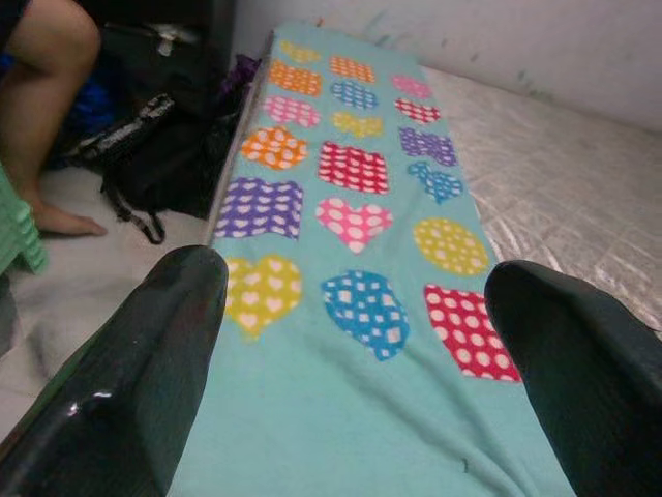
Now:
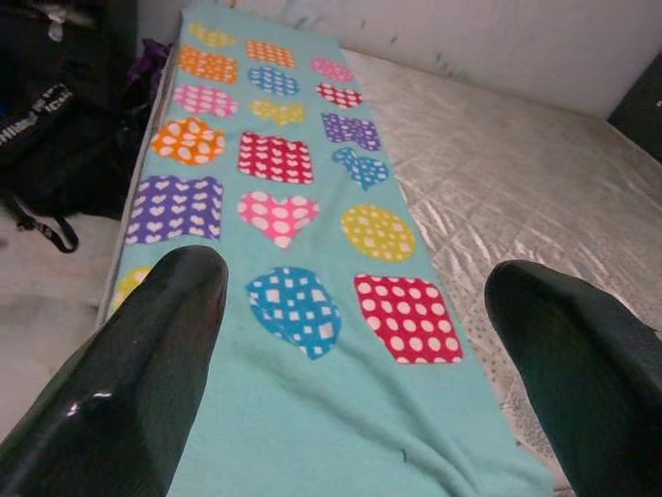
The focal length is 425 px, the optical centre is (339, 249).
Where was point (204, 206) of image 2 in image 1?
[286, 208]
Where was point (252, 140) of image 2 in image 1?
[332, 149]
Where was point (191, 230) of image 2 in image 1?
[274, 228]
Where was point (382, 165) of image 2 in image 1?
[456, 180]
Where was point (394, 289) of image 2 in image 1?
[463, 302]
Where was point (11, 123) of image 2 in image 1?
[120, 127]
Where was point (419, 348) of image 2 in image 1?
[486, 363]
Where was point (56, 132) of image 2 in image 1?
[156, 135]
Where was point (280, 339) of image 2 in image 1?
[351, 337]
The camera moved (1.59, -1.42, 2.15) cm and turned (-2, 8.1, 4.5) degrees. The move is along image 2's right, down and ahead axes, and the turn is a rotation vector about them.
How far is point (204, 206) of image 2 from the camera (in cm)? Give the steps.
Same point in image 1: (286, 208)
Lens distortion: small
Without the rotation = (286, 208) rotated by (2, -8.1, -4.5) degrees = (219, 198)
Shift in x = 219 - 204 = 15 px
Pixels from centre = 219 - 339 = -120 px
Depth = (focal length · move right - pixels from centre · move ahead) / shift = (425 · 1.59 - (-120) · 2.15) / 15 = (675.75 - (-258)) / 15 = 933.75 / 15 = 62.2 cm
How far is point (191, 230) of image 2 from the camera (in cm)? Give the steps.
Same point in image 1: (274, 228)
Lens distortion: small
Without the rotation = (274, 228) rotated by (2, -8.1, -4.5) degrees = (208, 220)
Shift in x = 208 - 191 = 17 px
Pixels from centre = 208 - 339 = -131 px
Depth = (focal length · move right - pixels from centre · move ahead) / shift = (425 · 1.59 - (-131) · 2.15) / 17 = (675.75 - (-281.65)) / 17 = 957.4 / 17 = 56.3 cm
